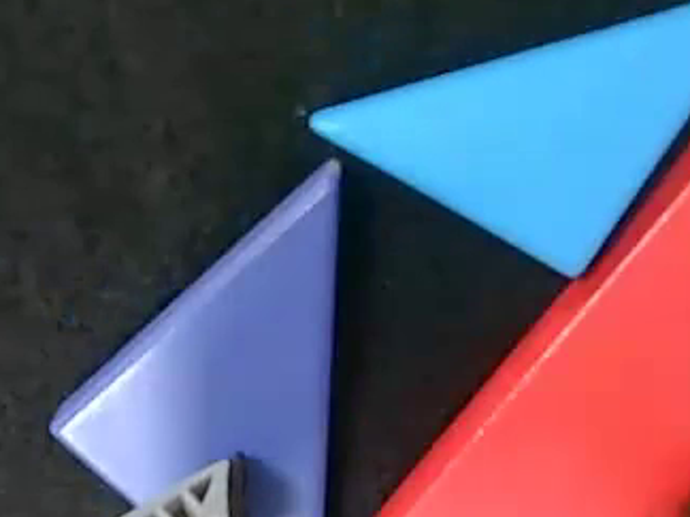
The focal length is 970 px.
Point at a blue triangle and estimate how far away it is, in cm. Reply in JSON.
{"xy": [548, 135], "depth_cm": 10.3}
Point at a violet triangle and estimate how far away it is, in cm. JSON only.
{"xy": [239, 401], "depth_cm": 11.8}
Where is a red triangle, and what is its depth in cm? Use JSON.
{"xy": [612, 464], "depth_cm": 11.6}
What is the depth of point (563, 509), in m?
0.118
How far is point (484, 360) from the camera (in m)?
0.119
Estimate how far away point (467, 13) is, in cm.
10.4
